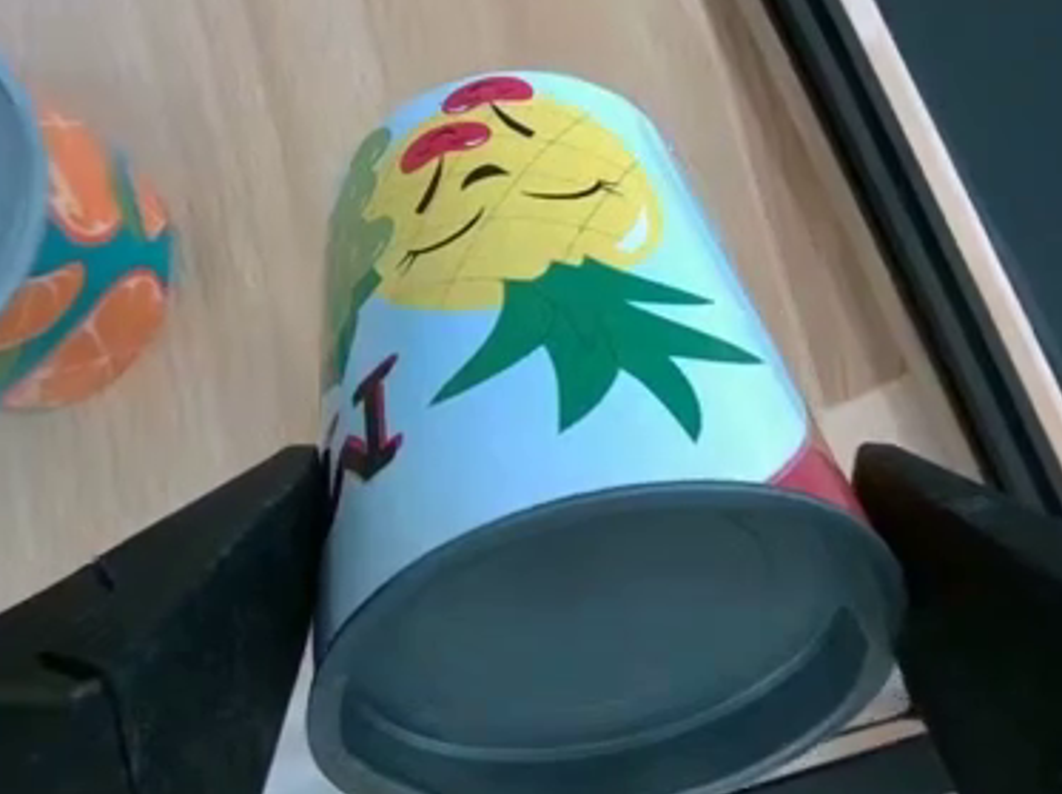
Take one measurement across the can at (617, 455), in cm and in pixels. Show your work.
Physical size ≈ 5.3 cm
Opposite edges: (325, 443), (834, 464)
Size in the image = √((834 - 325)² + (464 - 443)²) = 509 px
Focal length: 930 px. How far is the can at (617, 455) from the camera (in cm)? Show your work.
Distance from the camera = focal length × physical size / size in the image = 930 × 5.3 / 509 = 9.7 cm
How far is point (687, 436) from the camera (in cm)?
8.3
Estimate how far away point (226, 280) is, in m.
0.202
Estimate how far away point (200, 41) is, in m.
0.209
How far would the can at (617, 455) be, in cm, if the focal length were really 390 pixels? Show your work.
Distance from the camera = focal length × physical size / size in the image = 390 × 5.3 / 509 = 4.1 cm
